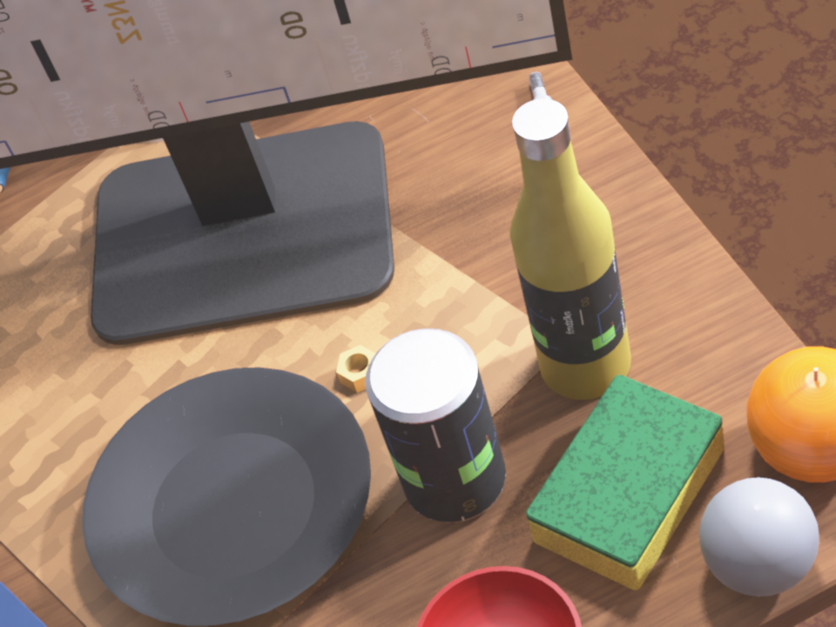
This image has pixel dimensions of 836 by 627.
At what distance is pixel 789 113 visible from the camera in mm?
2288

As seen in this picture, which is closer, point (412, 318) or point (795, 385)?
point (795, 385)

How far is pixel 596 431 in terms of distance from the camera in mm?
1009

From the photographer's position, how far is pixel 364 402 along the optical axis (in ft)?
3.596

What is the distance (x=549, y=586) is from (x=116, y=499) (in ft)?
0.968

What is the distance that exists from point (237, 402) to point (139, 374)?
0.287 feet

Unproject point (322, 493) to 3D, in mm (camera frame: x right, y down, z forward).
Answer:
(-61, 114, 1051)

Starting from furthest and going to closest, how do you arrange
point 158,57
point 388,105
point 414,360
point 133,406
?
point 388,105, point 133,406, point 158,57, point 414,360

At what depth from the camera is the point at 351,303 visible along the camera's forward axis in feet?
3.757

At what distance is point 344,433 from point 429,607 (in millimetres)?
145

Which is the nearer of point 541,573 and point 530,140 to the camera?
point 530,140

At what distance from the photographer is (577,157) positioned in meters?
1.193

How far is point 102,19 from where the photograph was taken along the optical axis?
1.032m

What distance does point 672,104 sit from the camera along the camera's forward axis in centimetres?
234.0

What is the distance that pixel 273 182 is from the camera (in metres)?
1.219

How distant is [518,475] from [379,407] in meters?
0.138

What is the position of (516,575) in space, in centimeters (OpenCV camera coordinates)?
(5.8, 15.4, 97.2)
